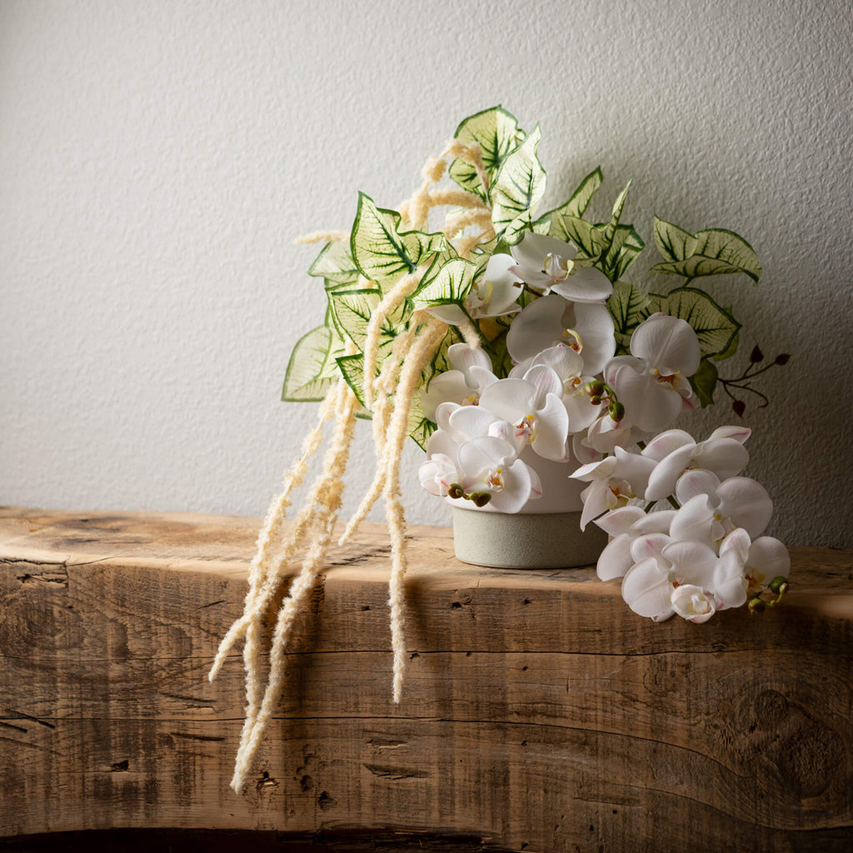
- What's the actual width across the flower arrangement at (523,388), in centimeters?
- 50.8cm
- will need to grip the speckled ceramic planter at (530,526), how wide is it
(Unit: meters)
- 0.125m
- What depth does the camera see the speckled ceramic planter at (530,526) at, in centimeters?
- 97.2cm
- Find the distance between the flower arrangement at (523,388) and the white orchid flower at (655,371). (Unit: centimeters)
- 11.1cm
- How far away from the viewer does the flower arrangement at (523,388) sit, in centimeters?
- 89.7cm
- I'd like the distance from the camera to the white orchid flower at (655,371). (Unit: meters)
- 0.904m
